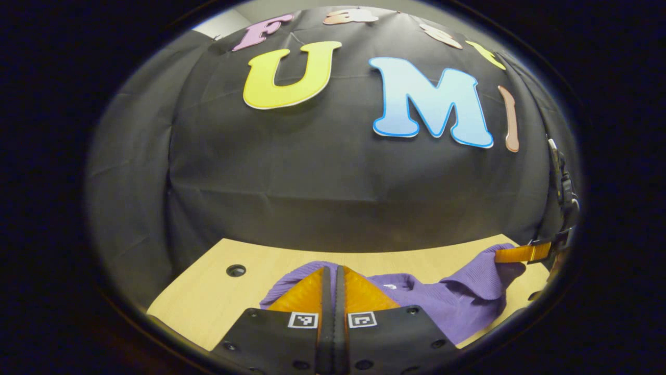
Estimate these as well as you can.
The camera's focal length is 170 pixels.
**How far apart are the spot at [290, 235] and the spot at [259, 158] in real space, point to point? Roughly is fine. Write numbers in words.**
Two hundred ninety-three millimetres

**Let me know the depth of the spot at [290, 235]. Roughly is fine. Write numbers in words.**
Five hundred twelve millimetres

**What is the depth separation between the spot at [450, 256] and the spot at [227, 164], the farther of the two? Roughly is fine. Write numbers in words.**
Eighty-six millimetres

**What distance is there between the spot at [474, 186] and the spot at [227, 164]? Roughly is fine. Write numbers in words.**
Eight hundred twenty-three millimetres

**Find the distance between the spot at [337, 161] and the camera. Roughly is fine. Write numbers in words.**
Four hundred thirty-seven millimetres

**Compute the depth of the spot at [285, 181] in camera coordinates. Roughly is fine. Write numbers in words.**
Four hundred seventy millimetres

